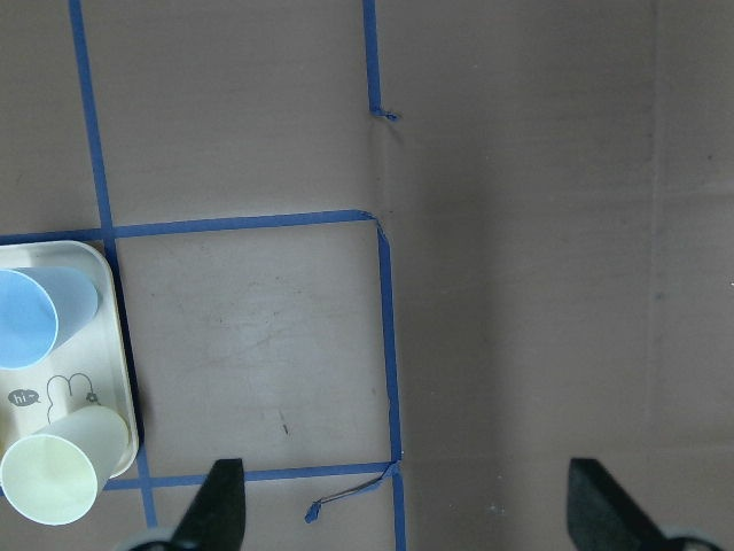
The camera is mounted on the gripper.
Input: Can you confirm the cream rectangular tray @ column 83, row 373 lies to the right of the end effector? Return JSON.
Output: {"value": false}
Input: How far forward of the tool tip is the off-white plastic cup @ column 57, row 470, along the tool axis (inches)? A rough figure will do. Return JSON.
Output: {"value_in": 12}
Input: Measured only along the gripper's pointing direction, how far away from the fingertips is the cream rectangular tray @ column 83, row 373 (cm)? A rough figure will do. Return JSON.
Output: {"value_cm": 32}
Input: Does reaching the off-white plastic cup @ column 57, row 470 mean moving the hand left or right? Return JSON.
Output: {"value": "left"}
